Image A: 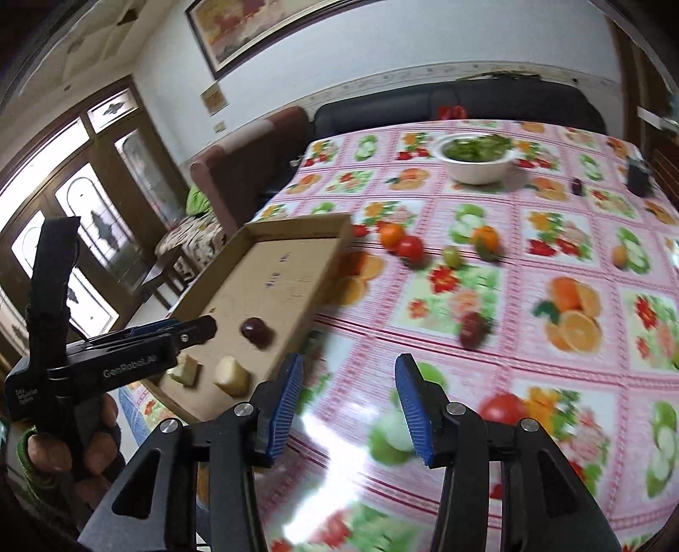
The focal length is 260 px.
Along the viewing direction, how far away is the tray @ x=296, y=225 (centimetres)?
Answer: Somewhere near 37.4 centimetres.
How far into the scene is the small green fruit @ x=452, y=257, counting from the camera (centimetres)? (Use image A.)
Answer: 25.5 centimetres.
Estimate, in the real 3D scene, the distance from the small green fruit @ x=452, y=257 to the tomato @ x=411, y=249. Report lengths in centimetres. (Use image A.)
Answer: 4.5 centimetres or so.
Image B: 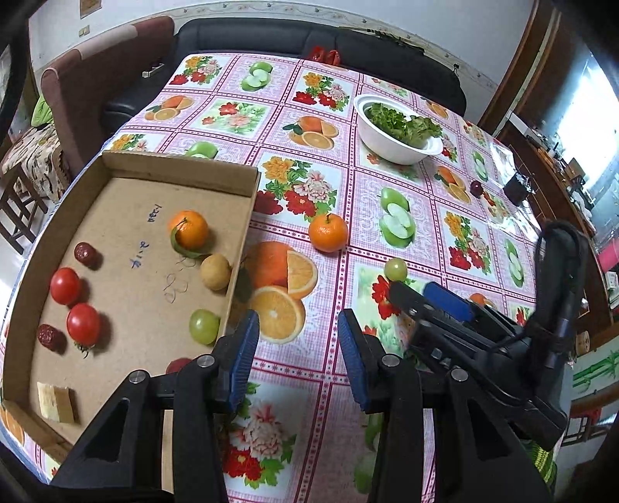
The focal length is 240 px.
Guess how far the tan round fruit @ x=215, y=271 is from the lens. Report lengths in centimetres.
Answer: It's about 16.9 centimetres away.
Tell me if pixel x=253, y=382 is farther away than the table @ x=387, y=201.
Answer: No.
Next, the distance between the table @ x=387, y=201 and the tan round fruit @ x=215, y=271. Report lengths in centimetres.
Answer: Roughly 21.0 centimetres in a straight line.
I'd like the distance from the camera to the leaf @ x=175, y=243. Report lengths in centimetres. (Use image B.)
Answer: The camera is 17.0 centimetres from the leaf @ x=175, y=243.
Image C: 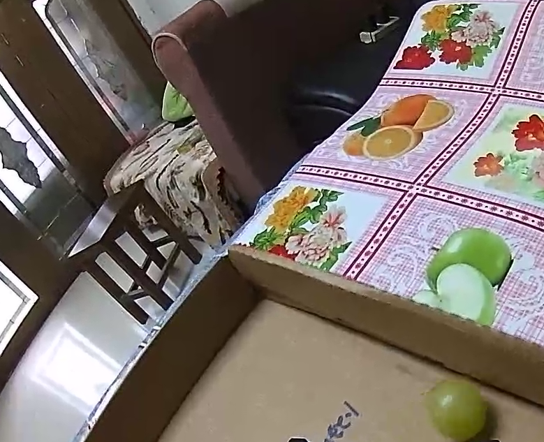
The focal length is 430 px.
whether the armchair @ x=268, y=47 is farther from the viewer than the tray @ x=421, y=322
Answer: Yes.
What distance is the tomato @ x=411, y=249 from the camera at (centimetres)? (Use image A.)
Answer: Estimated at 26.8 centimetres.
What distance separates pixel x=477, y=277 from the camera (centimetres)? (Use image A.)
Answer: I'd estimate 24.4 centimetres.
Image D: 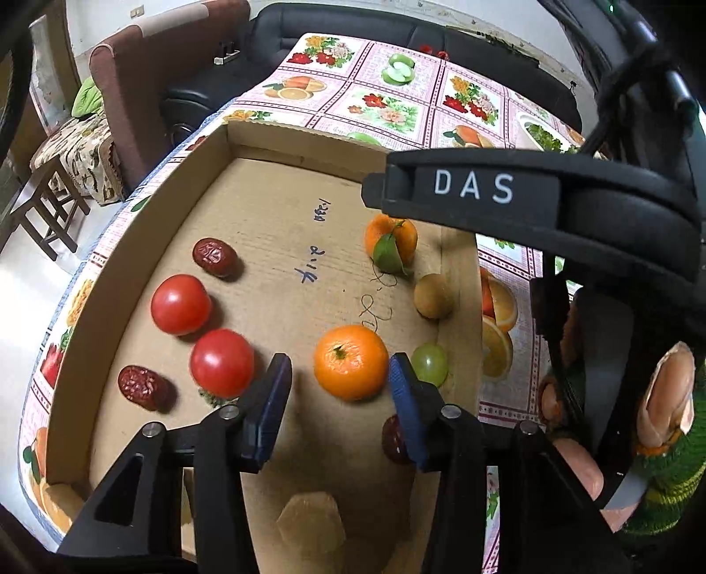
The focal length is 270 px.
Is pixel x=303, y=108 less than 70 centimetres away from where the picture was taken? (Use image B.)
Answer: Yes.
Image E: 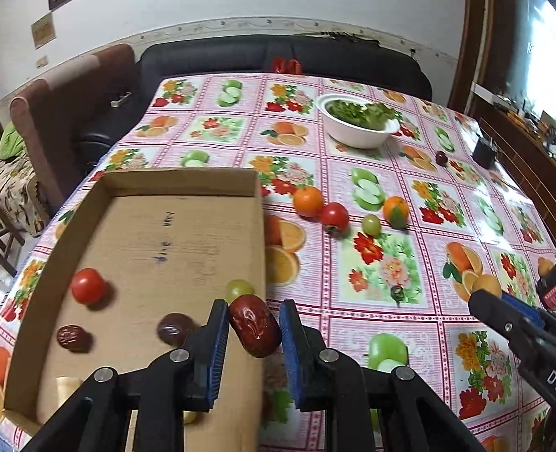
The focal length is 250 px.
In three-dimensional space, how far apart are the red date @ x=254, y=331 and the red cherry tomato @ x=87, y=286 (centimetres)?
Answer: roughly 16.5 centimetres
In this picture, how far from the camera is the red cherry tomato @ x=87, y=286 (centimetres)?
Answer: Somewhere near 16.9 centimetres.
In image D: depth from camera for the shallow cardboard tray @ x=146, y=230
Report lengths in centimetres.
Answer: Around 14.0 centimetres.
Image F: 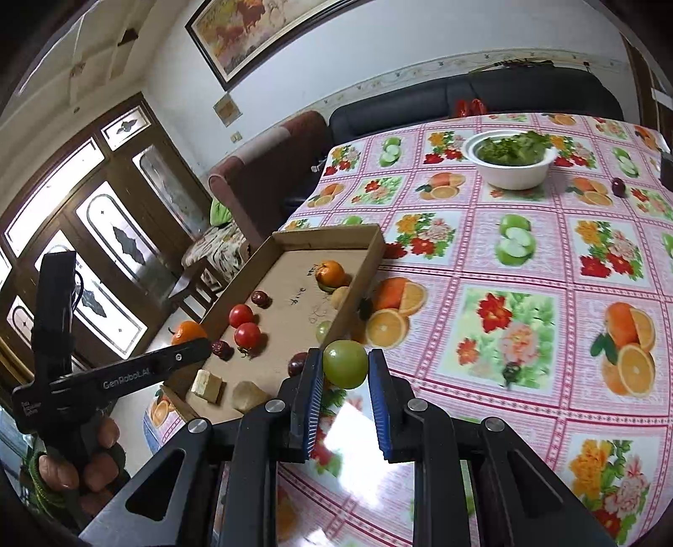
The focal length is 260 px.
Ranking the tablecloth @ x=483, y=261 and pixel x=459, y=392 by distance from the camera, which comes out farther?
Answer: It's the tablecloth @ x=483, y=261.
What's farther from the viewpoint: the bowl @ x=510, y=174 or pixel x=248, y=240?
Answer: Probably pixel x=248, y=240.
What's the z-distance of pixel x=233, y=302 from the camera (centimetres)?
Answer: 36.4 centimetres, roughly.
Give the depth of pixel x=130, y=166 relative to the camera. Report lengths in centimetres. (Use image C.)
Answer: Depth: 232.8 centimetres.
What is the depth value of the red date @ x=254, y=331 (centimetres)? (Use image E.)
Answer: That's 10.5 centimetres.
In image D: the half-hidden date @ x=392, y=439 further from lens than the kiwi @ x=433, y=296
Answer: No.
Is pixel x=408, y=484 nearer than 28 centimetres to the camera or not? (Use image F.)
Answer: Yes.
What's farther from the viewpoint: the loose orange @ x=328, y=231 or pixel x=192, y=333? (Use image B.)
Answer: The loose orange @ x=328, y=231, it's more distant.
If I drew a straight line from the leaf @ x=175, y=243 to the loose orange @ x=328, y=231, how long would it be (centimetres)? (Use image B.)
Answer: Around 12.6 centimetres.
